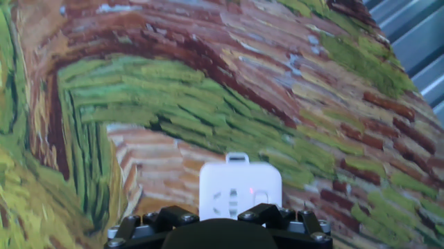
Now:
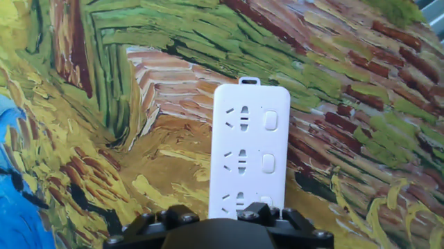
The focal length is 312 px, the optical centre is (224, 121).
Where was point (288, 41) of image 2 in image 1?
[277, 114]
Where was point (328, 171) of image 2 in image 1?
out of view
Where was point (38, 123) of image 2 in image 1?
[9, 210]
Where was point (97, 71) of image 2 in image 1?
[75, 151]
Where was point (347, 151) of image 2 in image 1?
[345, 231]
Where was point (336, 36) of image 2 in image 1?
[327, 108]
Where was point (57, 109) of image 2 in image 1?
[31, 194]
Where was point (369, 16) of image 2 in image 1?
[359, 87]
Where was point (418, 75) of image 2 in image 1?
[414, 146]
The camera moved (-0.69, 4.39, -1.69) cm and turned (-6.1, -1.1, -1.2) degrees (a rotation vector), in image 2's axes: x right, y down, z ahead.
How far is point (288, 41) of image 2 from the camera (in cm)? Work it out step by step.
Match in image 1: (277, 114)
Lens distortion: small
Without the rotation = (277, 114) rotated by (6.1, 1.1, 1.2) degrees = (284, 82)
Disparity in y = 82 - 41 = 41 px
Pixels from centre = 82 - 121 = -39 px
Depth = (focal length * move down - pixels from centre * move ahead) / disparity = (312 * 4.39 - (-39) * (-1.69)) / 41 = (1369.68 - 65.91) / 41 = 1303.77 / 41 = 31.8 cm
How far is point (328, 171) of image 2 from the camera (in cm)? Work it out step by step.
Match in image 1: out of view, so can't triangulate
Depth by eye: about 33.4 cm
